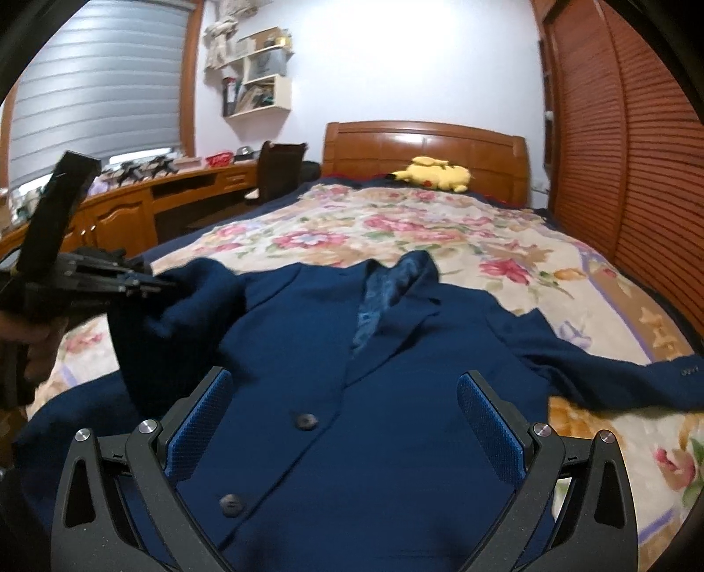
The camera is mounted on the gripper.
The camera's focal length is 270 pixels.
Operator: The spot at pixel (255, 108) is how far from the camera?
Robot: about 1.69 m
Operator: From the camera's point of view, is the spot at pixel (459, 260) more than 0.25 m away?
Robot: yes
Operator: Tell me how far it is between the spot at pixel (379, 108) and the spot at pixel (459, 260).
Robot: about 1.61 m
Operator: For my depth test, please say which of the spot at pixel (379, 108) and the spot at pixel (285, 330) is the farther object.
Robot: the spot at pixel (379, 108)
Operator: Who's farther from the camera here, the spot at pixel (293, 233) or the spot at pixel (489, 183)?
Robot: the spot at pixel (489, 183)
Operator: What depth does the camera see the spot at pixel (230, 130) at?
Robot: about 1.87 m
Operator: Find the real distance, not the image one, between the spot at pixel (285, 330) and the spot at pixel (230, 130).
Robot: about 2.28 m
